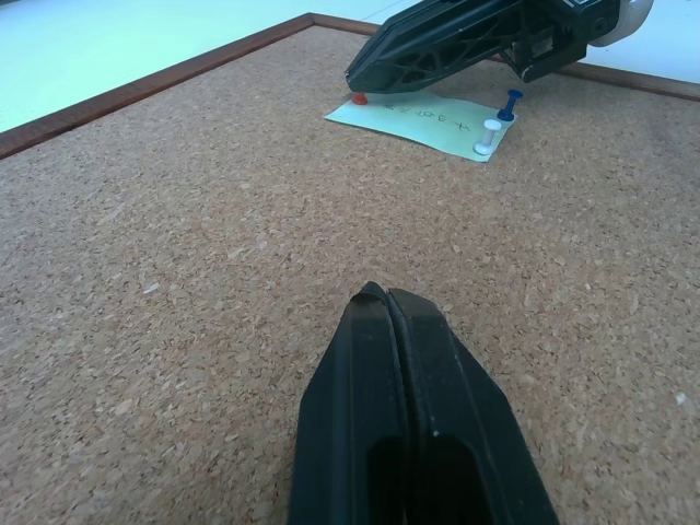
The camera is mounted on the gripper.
Operator: Say the depth of the red pushpin at (x=358, y=100). In millimetres, please. Tell me briefly.
Robot: Approximately 206 millimetres.
Operator: Which of these is closer to the viewer: the spot at pixel (x=474, y=245) or the green note at (x=420, y=117)? Answer in a sentence.
Robot: The closer one is the spot at pixel (x=474, y=245).
Operator: In this image, is the spot at pixel (x=152, y=243) over 170 millimetres away from the camera?
Robot: Nope.
